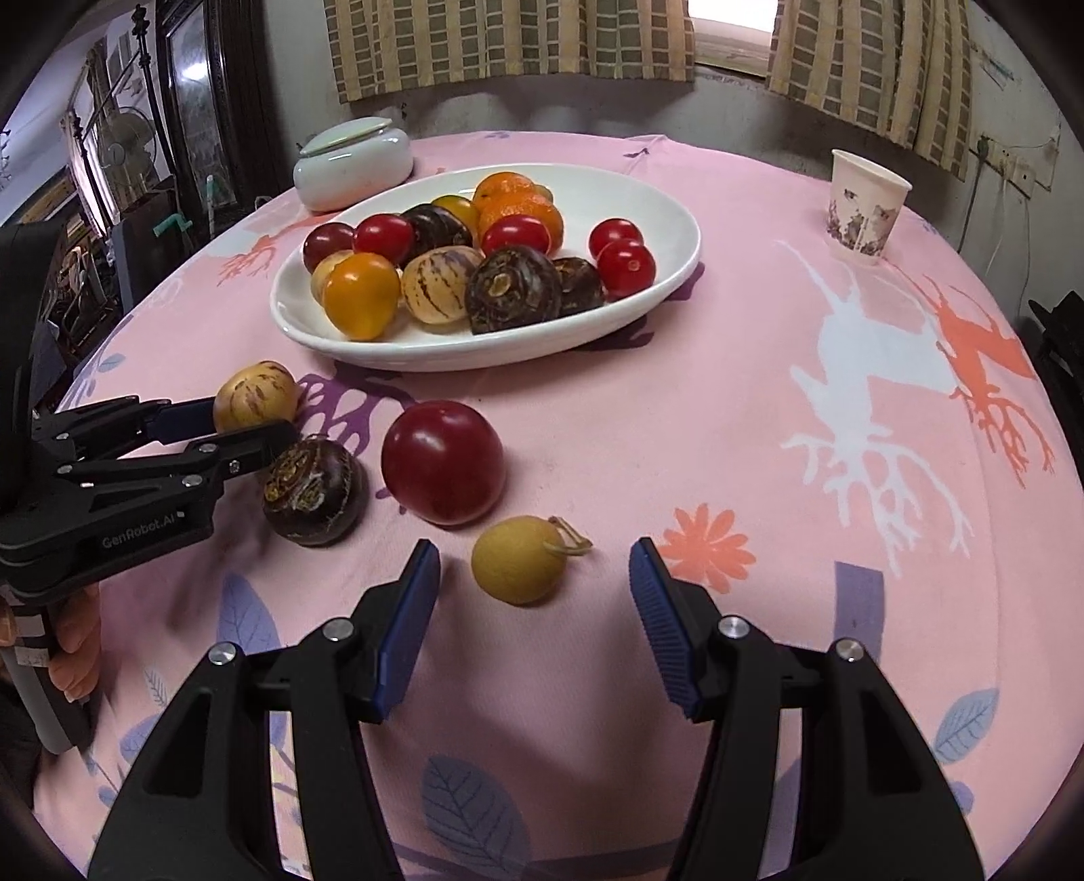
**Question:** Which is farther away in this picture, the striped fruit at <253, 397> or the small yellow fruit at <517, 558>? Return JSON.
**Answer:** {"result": "striped fruit"}

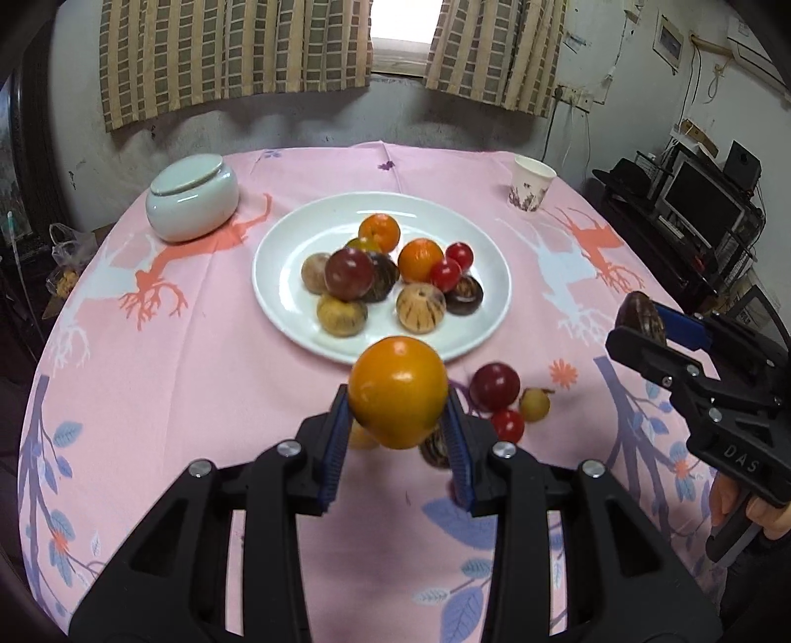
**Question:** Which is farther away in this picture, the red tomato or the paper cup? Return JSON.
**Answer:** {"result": "paper cup"}

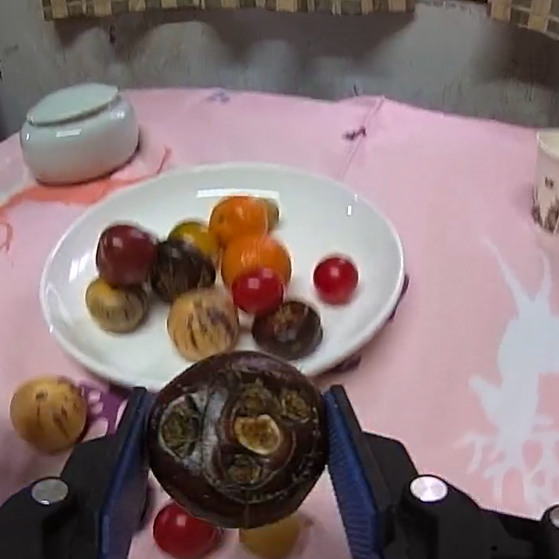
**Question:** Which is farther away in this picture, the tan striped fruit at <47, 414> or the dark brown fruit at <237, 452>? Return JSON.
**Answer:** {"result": "tan striped fruit"}

